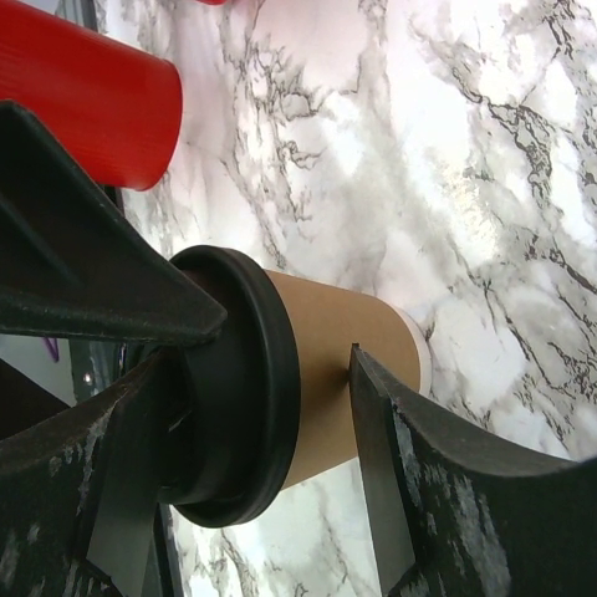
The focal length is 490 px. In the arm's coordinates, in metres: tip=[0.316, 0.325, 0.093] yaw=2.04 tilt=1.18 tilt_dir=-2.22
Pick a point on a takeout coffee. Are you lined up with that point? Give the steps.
Takeout coffee: at (316, 372)
Where the gripper would land, going straight down: (411, 361)
Gap right in the picture: about 0.017 m (as if seen from straight overhead; perspective puts the point's pixel left of the landing spot)
Gap up in the picture: about -0.002 m
Picture right, in the arm's axes = (cos(yaw), sin(yaw)) = (cos(2.04), sin(2.04)) = (-0.452, 0.892)
Picture up, in the arm's axes = (-sin(yaw), cos(yaw)) = (-0.892, -0.452)
Move = gap right * picture right + gap up * picture up = 0.017 * (-0.452, 0.892) + (-0.002) * (-0.892, -0.452) = (-0.006, 0.016) m
Goal = tip + move = (0.316, 0.325) + (-0.006, 0.016) = (0.310, 0.341) m
Distance to move = sqrt((-0.006)^2 + 0.016^2) = 0.017 m
Lined up (within 0.02 m)? 0.017 < 0.02, so yes
